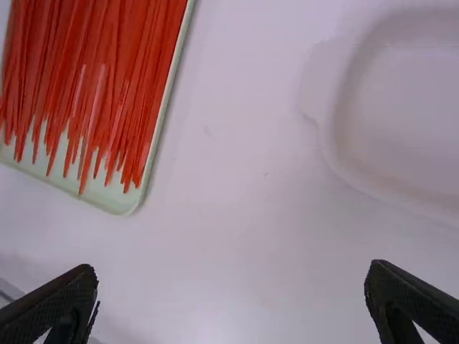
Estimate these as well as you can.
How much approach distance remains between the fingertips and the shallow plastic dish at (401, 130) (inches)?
6.0 in
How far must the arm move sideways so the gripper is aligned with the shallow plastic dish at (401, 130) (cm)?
right 13.9 cm
